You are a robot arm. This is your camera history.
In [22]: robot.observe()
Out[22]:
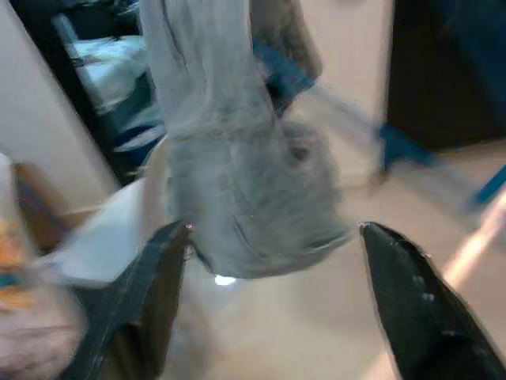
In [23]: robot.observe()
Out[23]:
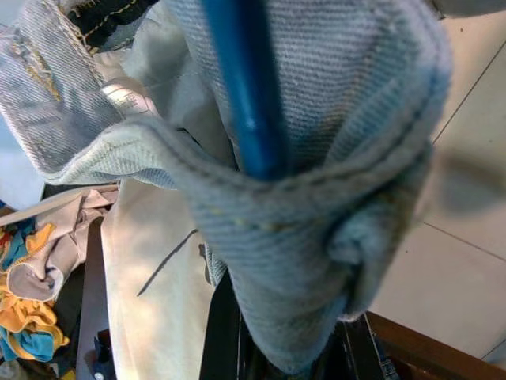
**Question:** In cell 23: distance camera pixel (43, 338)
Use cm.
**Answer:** approx. 54 cm

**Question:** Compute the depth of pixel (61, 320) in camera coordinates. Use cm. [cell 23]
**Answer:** approx. 54 cm

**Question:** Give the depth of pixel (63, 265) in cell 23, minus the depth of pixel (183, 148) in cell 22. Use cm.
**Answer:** 23 cm

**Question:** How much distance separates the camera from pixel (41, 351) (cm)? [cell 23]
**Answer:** approx. 54 cm

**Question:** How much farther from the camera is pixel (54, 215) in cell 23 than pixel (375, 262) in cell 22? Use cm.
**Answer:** 42 cm

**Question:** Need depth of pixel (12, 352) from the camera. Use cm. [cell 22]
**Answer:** approx. 47 cm

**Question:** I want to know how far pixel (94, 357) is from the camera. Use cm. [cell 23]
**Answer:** approx. 44 cm

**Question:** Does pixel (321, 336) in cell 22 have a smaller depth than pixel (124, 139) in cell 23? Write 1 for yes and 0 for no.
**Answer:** 0

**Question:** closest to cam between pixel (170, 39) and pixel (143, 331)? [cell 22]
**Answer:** pixel (143, 331)

